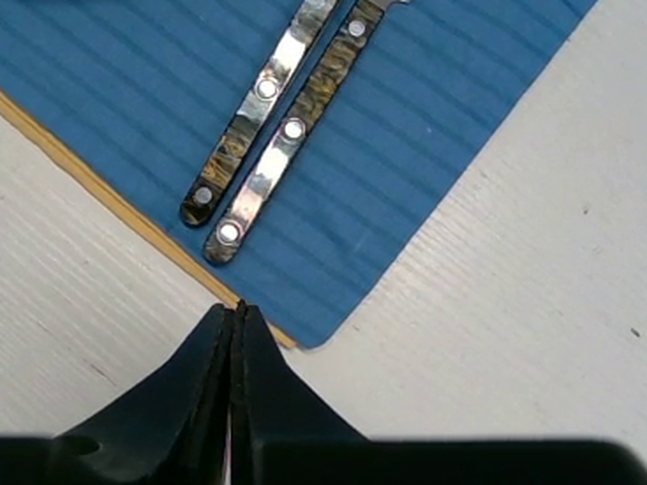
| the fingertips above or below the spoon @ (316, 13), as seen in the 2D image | below |
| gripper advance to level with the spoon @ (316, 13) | 149 mm |
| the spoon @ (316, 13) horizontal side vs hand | right |
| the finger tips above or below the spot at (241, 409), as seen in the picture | above |
